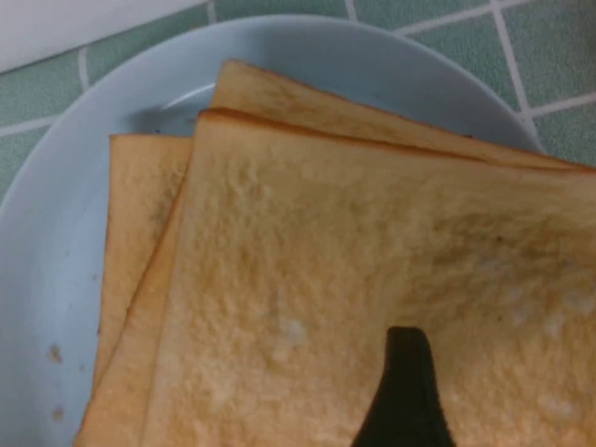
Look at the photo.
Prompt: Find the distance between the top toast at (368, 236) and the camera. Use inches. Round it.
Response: 6

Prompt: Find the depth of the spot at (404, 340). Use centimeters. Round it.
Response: 11

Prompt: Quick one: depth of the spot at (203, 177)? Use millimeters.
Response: 153

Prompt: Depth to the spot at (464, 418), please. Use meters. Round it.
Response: 0.12

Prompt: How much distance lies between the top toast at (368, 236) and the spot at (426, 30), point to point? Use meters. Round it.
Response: 0.11

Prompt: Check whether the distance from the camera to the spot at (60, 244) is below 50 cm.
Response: Yep

